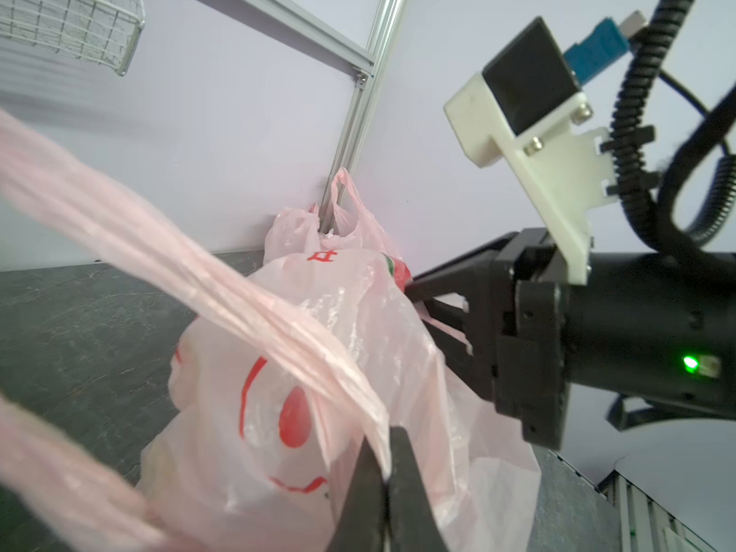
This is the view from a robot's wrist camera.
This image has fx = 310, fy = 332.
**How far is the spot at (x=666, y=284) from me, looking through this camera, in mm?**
Roughly 102 millimeters.

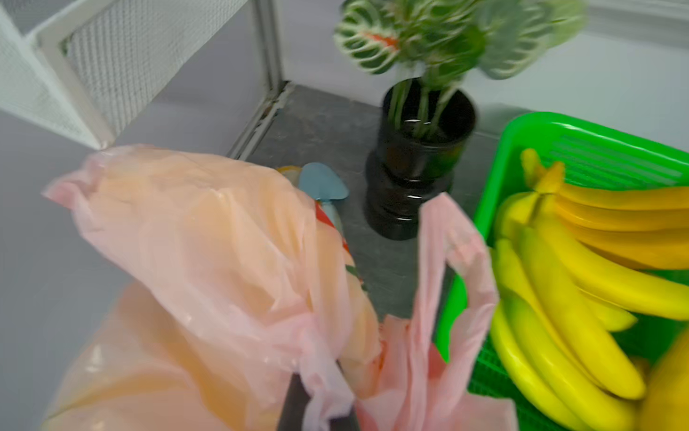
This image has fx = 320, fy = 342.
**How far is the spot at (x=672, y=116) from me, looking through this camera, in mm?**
Roughly 473 millimeters.

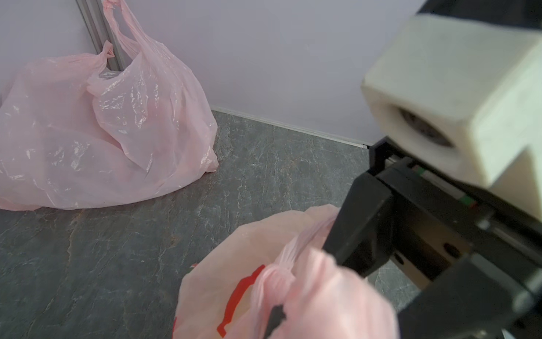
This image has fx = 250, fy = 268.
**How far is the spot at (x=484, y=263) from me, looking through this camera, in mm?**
Roughly 79 millimeters.

